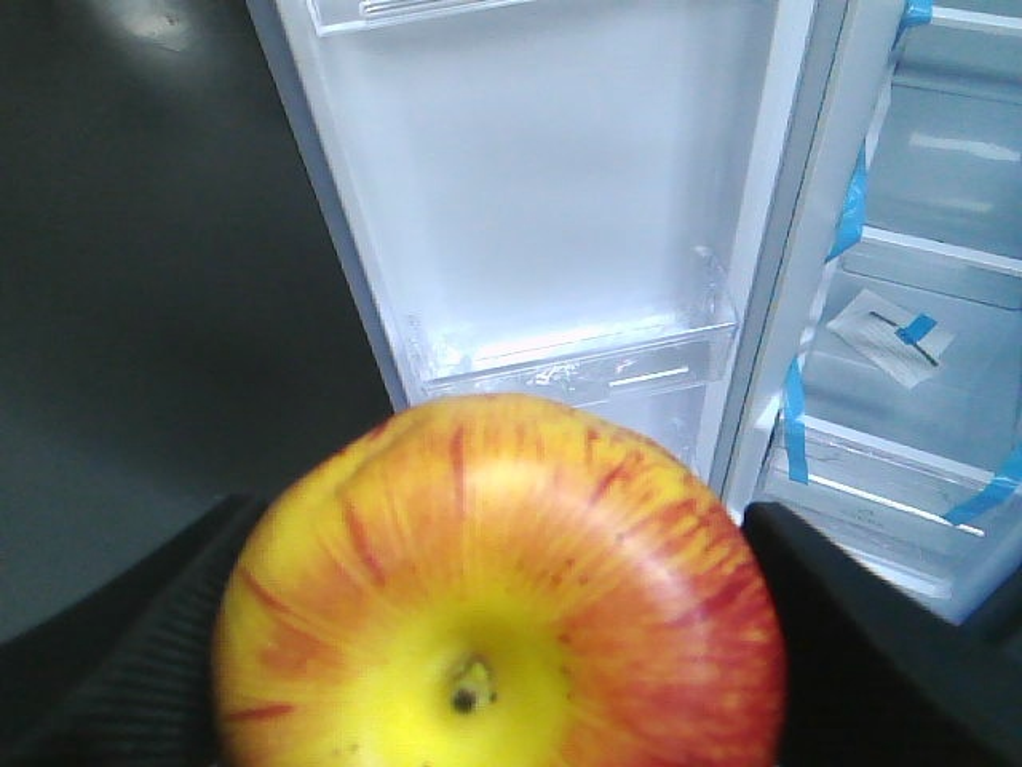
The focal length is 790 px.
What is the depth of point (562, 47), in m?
0.518
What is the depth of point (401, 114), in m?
0.528
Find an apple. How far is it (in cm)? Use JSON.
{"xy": [502, 584], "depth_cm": 8.7}
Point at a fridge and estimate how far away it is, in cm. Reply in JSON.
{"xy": [714, 224], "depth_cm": 65.6}
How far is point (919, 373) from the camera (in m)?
1.062
